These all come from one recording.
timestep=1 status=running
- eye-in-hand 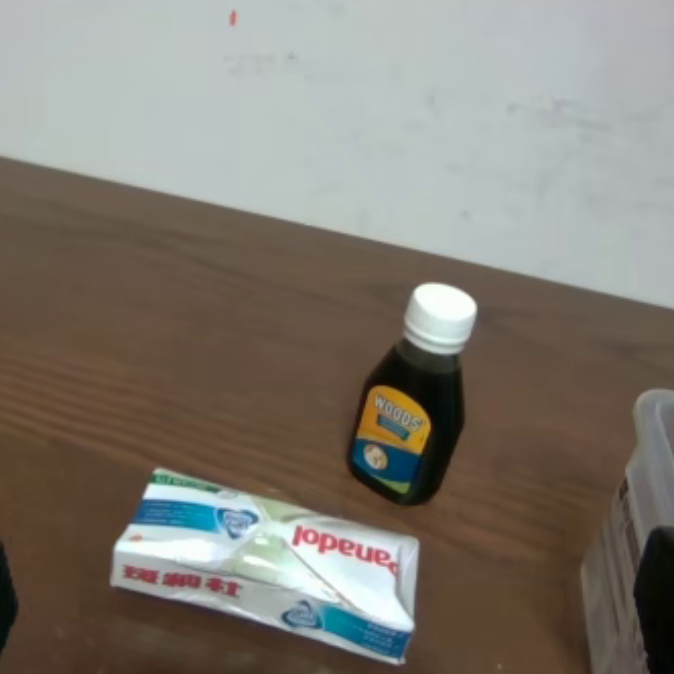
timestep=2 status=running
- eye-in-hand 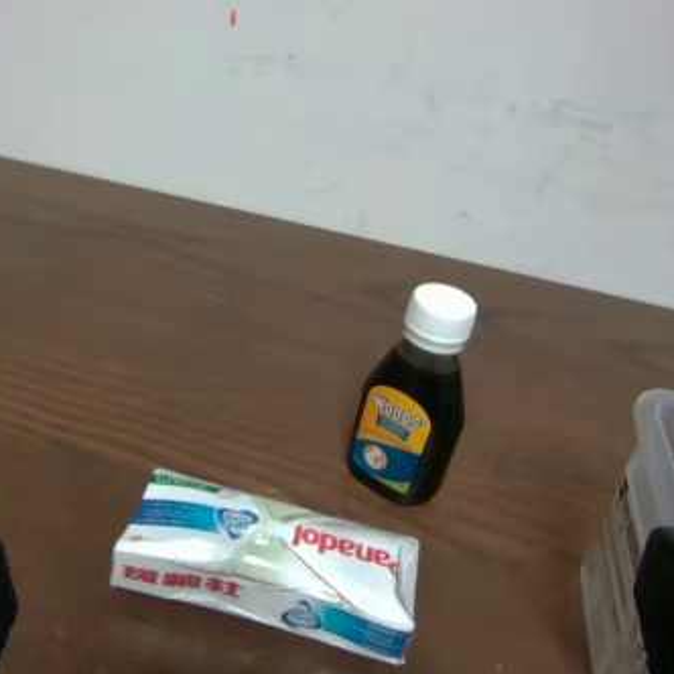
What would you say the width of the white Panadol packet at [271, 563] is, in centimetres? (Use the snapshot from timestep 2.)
Around 4.7 cm
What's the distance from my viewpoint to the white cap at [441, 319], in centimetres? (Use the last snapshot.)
Around 28.9 cm
